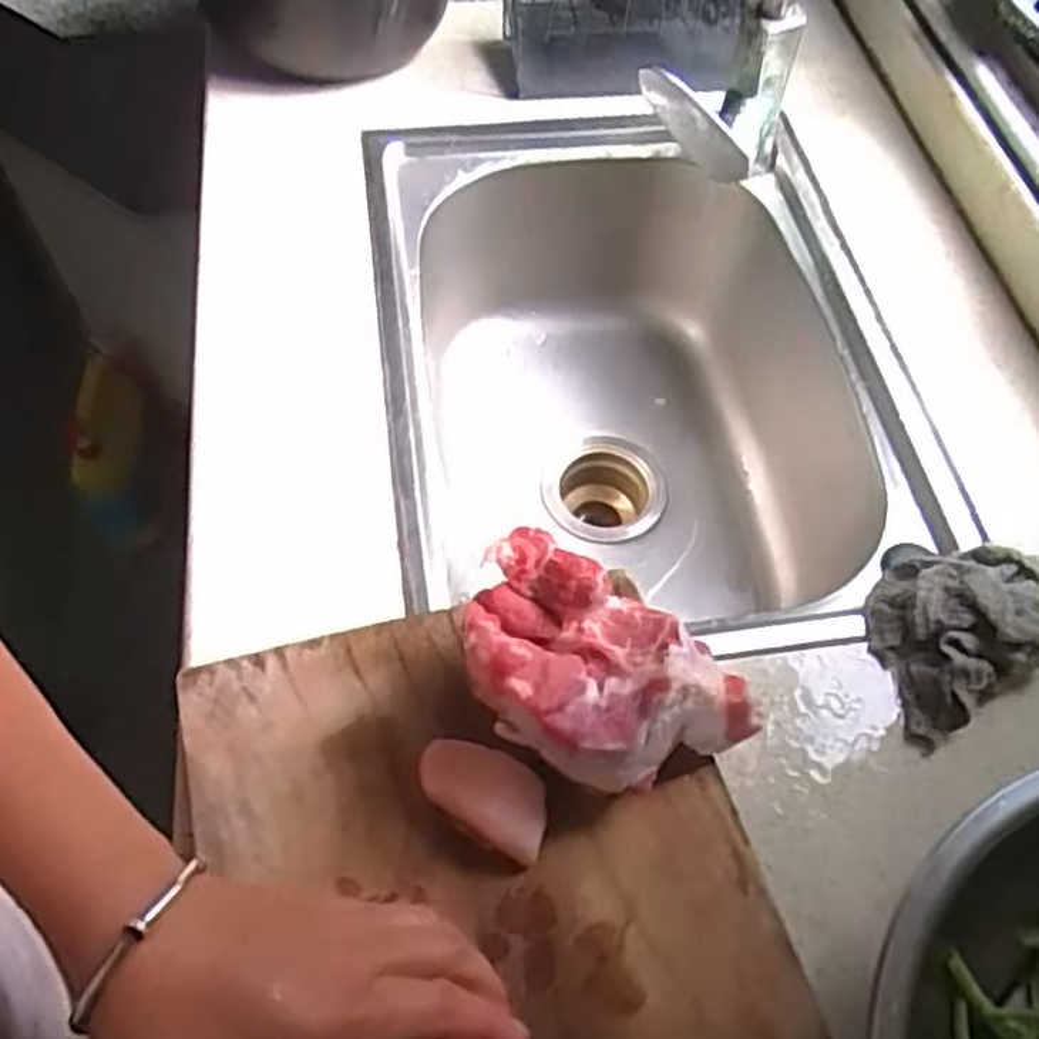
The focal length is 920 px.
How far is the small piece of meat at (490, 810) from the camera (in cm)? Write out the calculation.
Endpoints: (423, 752), (545, 830)
Actual span ≈ 6.6 cm
Apparent span = √((545 − 423)² + (830 − 752)²) = 145 px
Distance = focal length × actual span / apparent span = 920 × 6.6 / 145 = 41.9 cm
